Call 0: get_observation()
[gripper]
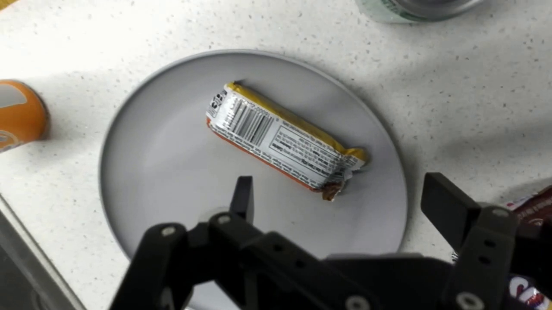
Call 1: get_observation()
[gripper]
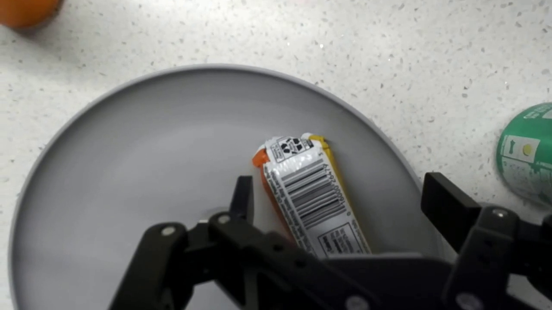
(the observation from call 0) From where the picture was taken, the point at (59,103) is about 0.275 metres away.
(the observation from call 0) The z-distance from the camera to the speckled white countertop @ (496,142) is 0.242 metres.
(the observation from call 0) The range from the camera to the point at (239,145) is 0.239 metres.
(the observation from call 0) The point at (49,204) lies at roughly 0.315 metres from the camera.
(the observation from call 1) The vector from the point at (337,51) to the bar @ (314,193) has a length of 0.085 metres.
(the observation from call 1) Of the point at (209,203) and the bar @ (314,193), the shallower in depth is the bar @ (314,193).
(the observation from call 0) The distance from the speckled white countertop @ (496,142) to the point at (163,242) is 0.251 metres.
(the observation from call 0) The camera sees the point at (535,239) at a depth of 0.105 metres.
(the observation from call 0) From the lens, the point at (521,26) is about 0.213 metres away.
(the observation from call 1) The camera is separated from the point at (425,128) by 0.190 metres.
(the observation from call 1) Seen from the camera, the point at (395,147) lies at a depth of 0.175 metres.
